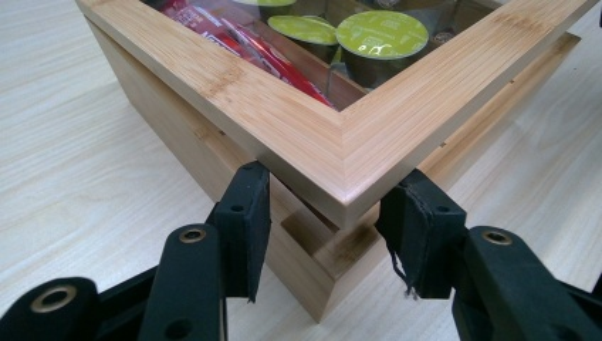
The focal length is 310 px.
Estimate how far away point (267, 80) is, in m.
0.096
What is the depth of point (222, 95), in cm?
9.4
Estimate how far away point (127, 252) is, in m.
0.181
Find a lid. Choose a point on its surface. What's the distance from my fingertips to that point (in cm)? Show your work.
Where the fingertips would meet: at (327, 191), depth ≈ 11.4 cm
Lid: at (381, 34), depth ≈ 17.7 cm
Forward = object depth - fingertip depth = 17.7 - 11.4 = 6.3 cm
Right of the fingertips ≈ 3.7 cm
Down from the fingertips ≈ -8.6 cm
Distance = √(forward² + right² + down²) = √(6.3² + 3.7² + (-8.6)²) = 11.3 cm
